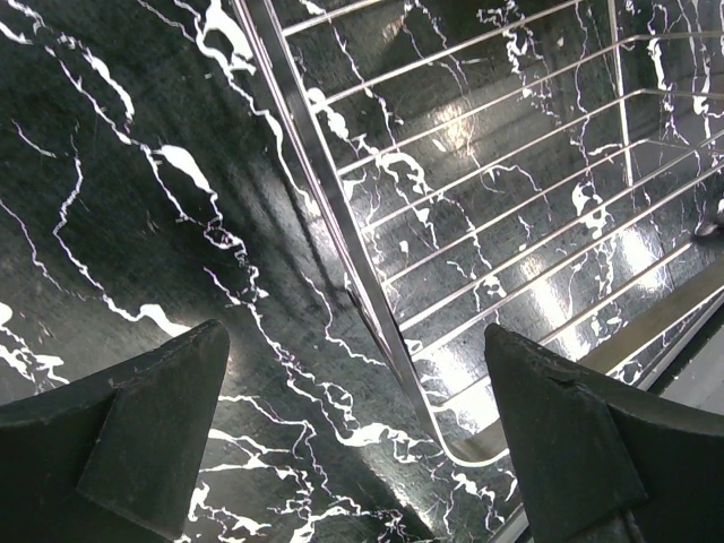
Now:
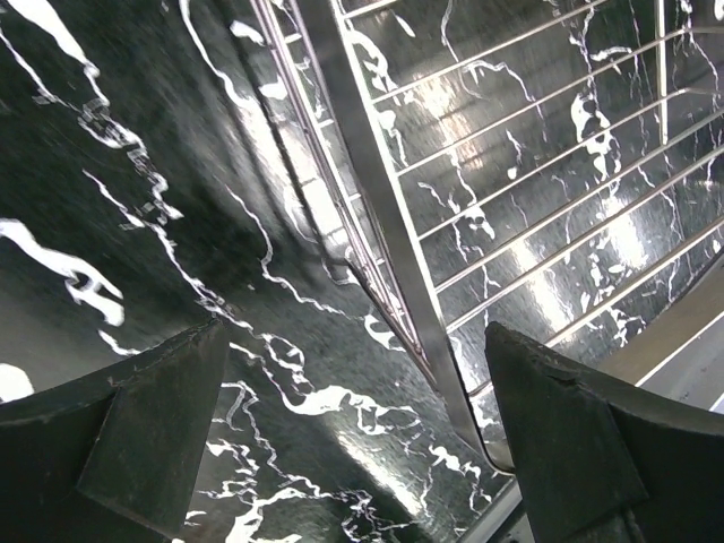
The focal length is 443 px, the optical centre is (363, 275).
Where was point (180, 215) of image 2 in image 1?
[266, 294]
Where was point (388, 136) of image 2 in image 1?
[423, 226]
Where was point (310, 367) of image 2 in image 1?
[357, 407]
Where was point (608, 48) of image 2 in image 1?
[602, 145]
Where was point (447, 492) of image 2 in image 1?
[466, 513]
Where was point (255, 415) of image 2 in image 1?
[313, 447]
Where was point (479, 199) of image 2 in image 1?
[494, 269]
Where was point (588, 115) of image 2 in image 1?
[587, 198]
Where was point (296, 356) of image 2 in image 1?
[347, 399]
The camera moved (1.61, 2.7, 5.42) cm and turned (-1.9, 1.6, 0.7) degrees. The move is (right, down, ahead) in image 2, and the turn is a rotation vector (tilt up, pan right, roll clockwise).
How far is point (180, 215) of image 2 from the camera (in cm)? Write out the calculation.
Match in image 1: (266, 294)
Lens distortion: small
With the camera's turn undone = (266, 294) rotated by (1.9, -1.6, -0.7) degrees = (253, 281)
Shift in x = 253 - 180 = 73 px
Pixels from centre = 253 - 363 = -110 px
Depth = (focal length * move right - pixels from centre * move ahead) / shift = (443 * 1.61 - (-110) * 5.42) / 73 = (713.23 - (-596.2)) / 73 = 1309.43 / 73 = 17.9 cm
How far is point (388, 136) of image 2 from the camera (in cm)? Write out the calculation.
Match in image 1: (423, 226)
Lens distortion: small
With the camera's turn undone = (423, 226) rotated by (1.9, -1.6, -0.7) degrees = (410, 211)
Shift in y = 211 - 136 = 75 px
Pixels from centre = 211 - 275 = -64 px
Depth = (focal length * move down - pixels from centre * move ahead) / shift = (443 * 2.7 - (-64) * 5.42) / 75 = (1196.1 - (-346.88)) / 75 = 1542.98 / 75 = 20.6 cm
